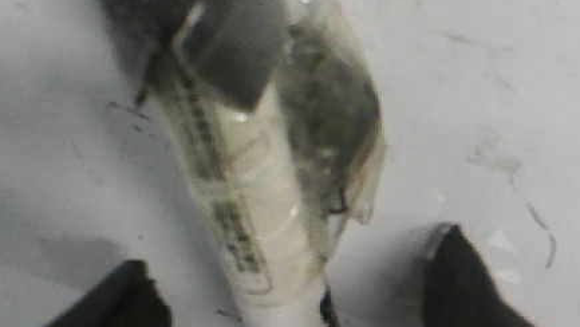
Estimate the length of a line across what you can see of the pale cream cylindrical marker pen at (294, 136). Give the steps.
Physical size ≈ 3.1 cm
Opposite edges: (187, 186), (378, 98)
Apparent size = √((378 - 187)² + (186 - 98)²) = 210 px
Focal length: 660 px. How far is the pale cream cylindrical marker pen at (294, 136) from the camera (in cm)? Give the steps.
Depth = focal length · physical size / apparent size = 660 · 3.1 / 210 = 9.7 cm
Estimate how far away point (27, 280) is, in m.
0.141
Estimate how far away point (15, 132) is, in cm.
12.0
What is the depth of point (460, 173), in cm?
10.9
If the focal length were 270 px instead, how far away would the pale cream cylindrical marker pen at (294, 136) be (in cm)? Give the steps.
Depth = focal length · physical size / apparent size = 270 · 3.1 / 210 = 4.0 cm
